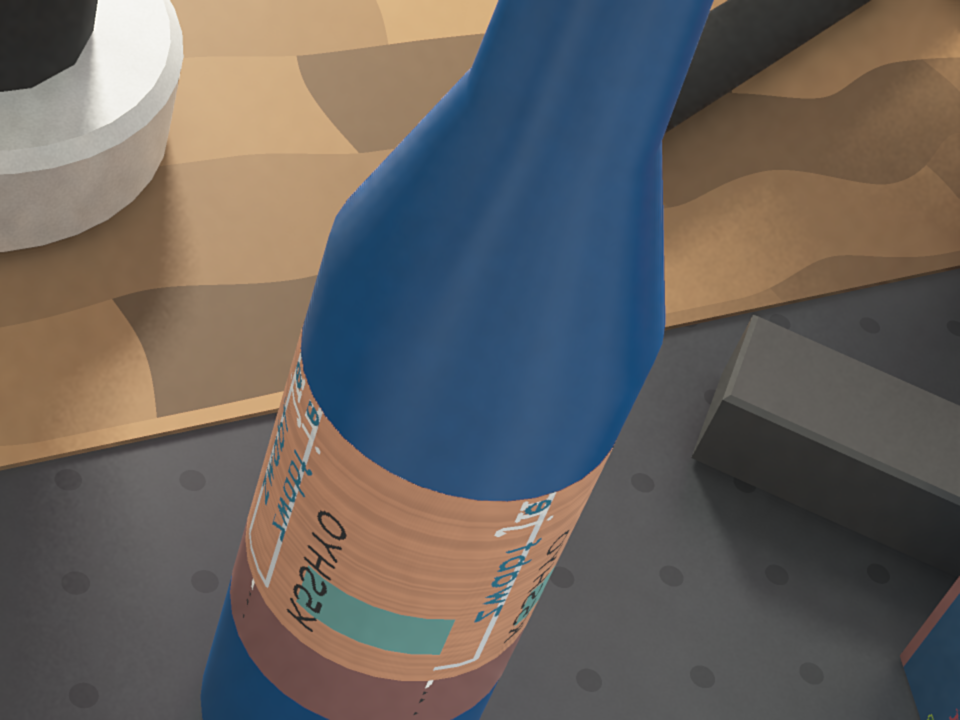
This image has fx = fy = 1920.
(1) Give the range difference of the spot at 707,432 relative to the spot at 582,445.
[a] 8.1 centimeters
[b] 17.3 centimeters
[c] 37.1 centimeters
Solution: b
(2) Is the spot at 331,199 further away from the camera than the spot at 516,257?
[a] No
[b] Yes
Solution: b
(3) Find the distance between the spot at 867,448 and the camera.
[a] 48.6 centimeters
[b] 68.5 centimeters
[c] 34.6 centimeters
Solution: a
